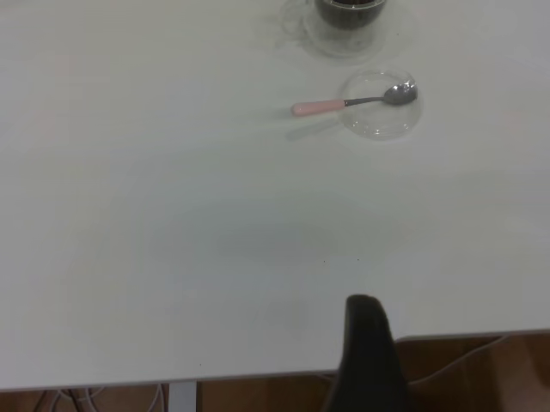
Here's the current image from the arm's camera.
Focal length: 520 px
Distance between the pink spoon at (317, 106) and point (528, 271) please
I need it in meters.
0.262
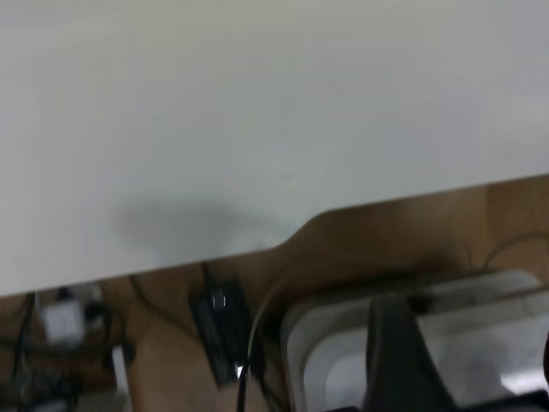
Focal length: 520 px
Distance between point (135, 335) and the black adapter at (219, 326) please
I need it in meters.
0.180
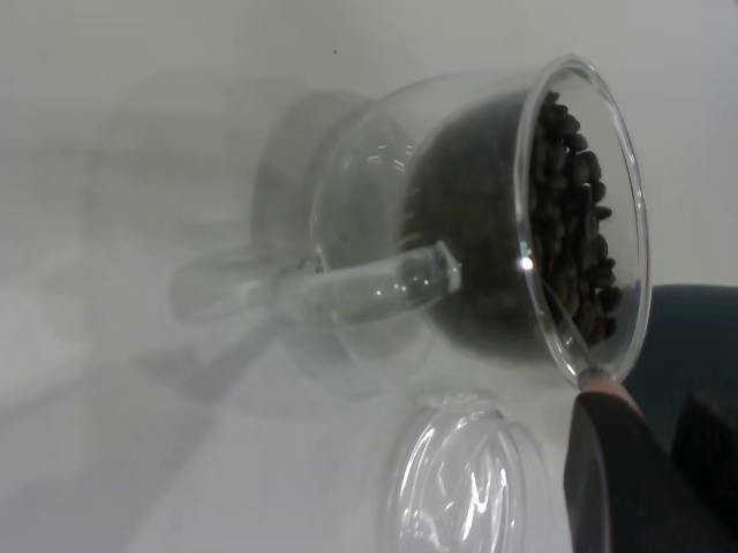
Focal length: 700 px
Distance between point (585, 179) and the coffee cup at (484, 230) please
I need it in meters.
0.057
